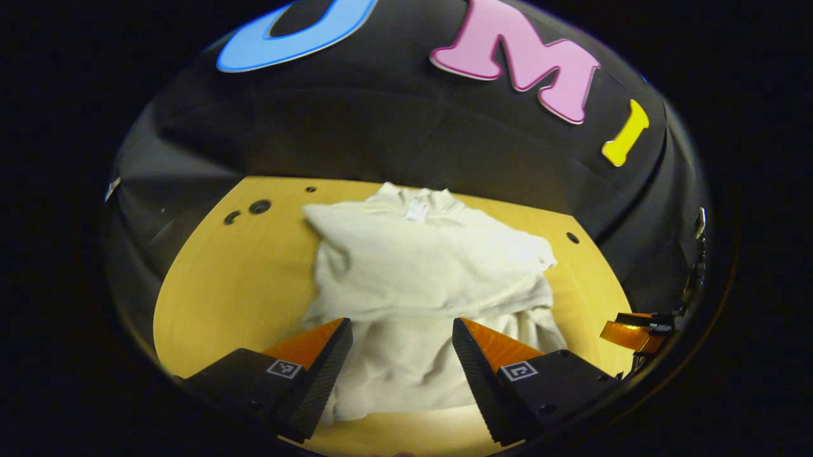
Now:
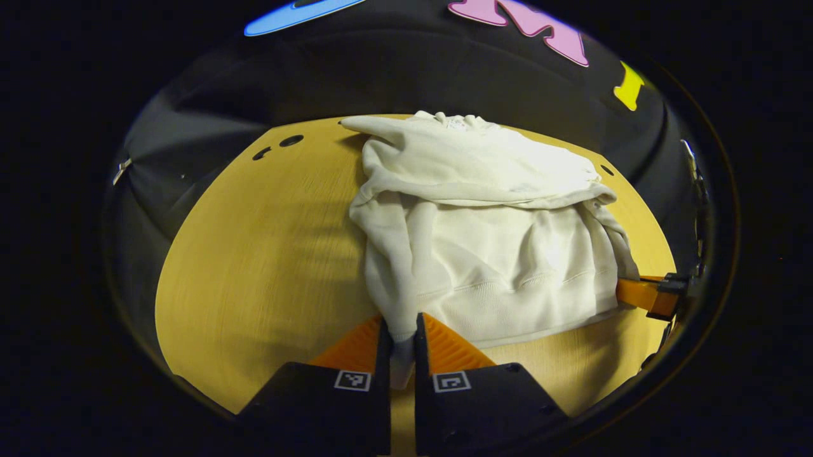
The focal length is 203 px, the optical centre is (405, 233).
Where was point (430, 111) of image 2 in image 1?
[397, 183]
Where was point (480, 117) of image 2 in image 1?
[447, 189]
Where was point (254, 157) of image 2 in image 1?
[226, 220]
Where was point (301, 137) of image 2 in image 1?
[269, 204]
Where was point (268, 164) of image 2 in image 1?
[238, 235]
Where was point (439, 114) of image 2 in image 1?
[404, 190]
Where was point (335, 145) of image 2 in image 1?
[297, 225]
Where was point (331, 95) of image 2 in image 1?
[301, 158]
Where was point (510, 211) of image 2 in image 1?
[441, 321]
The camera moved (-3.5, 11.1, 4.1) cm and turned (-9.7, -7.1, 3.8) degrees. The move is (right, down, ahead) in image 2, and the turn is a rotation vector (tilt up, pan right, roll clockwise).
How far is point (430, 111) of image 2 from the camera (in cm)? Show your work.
Match in image 1: (397, 183)
Lens distortion: too large to triangulate
Depth: about 40.3 cm
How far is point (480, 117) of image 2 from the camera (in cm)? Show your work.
Match in image 1: (447, 189)
Lens distortion: too large to triangulate
Depth: about 40.6 cm
